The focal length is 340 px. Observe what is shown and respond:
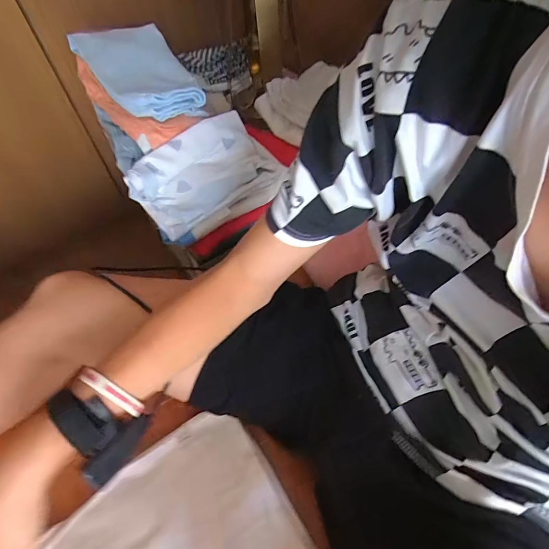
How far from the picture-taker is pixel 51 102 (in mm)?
1156

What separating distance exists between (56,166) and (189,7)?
981 millimetres

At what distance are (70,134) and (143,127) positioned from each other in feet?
3.090

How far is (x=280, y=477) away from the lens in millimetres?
426

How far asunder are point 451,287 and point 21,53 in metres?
1.261

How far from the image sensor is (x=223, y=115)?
61.7 cm

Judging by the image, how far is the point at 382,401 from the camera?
340 millimetres

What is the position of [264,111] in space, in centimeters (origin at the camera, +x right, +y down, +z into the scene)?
(-2.1, -34.3, 72.1)

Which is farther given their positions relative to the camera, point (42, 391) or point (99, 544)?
point (42, 391)

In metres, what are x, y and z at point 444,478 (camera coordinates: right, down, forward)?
(0.154, 0.185, 0.310)

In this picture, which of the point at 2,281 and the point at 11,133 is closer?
the point at 11,133

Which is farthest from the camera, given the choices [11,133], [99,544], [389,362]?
[11,133]

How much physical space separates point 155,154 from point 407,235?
1.460 ft

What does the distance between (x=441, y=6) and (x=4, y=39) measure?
122.1 cm

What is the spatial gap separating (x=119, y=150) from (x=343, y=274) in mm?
463

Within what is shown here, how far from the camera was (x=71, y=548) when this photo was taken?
39.1 cm

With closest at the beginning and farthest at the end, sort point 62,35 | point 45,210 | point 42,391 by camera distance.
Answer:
point 42,391 → point 62,35 → point 45,210

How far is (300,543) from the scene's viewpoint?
39.2 cm

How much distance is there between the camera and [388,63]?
215mm

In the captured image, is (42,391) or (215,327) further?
(42,391)

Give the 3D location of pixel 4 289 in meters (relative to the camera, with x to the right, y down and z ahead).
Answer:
(-1.199, 0.067, 1.520)

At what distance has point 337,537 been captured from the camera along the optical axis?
37.0 cm

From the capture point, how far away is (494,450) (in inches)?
11.57
